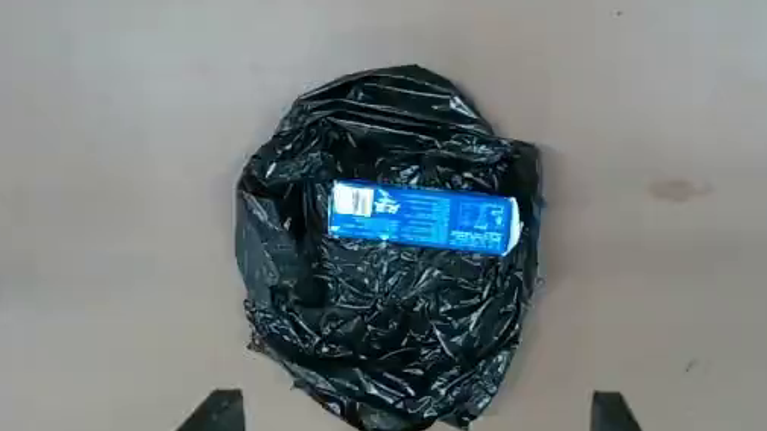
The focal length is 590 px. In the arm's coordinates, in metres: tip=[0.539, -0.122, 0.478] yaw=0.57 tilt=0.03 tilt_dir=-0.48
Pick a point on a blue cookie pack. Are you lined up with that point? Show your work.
Blue cookie pack: pixel (424, 217)
Going straight down, the gripper lands at: (444, 195)
Gap right in the image ≈ -0.019 m
Gap up in the image ≈ -0.021 m
Image right, in the arm's axes = (cos(yaw), sin(yaw)) = (cos(0.57), sin(0.57)) = (0.842, 0.540)
Image up, in the arm's axes = (-sin(yaw), cos(yaw)) = (-0.540, 0.842)
Move = gap right · image right + gap up · image up = -0.019 · (0.842, 0.540) + (-0.021) · (-0.540, 0.842) = (-0.005, -0.028) m
Target = tip + move = (0.539, -0.122) + (-0.005, -0.028) = (0.534, -0.150) m
Length of the move = √((-0.005)² + (-0.028)²) = 0.028 m
Lined up (within 0.02 m)? 0.028 ≥ 0.02, so no
